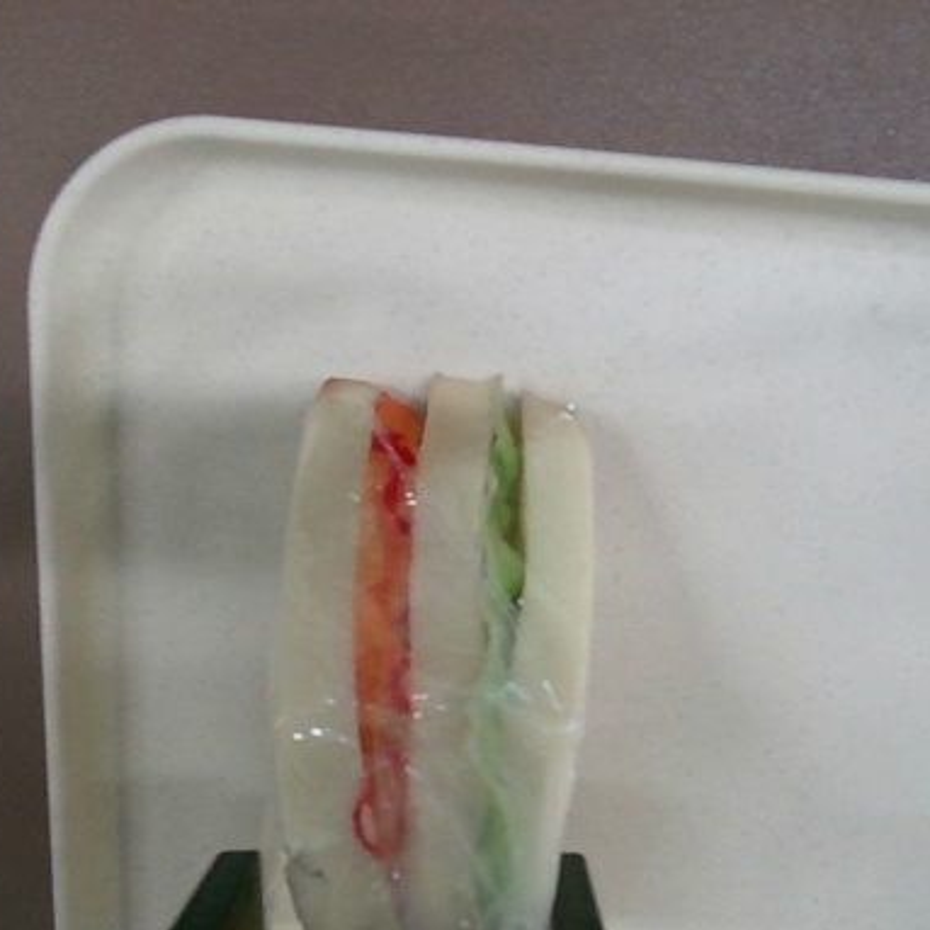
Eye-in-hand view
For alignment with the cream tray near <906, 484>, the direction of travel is right.
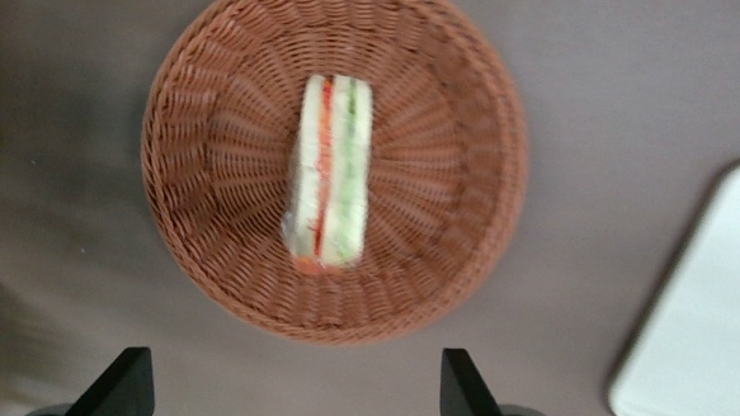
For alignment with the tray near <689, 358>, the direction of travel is right.
